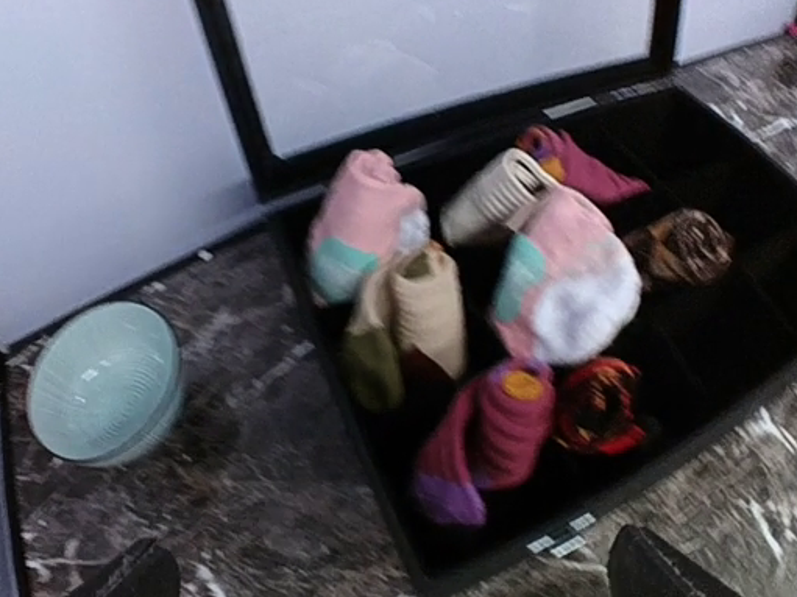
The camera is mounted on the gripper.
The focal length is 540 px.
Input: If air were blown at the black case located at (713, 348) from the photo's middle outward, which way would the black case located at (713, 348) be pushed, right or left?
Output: right
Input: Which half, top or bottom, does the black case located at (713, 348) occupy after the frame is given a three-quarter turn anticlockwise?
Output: bottom
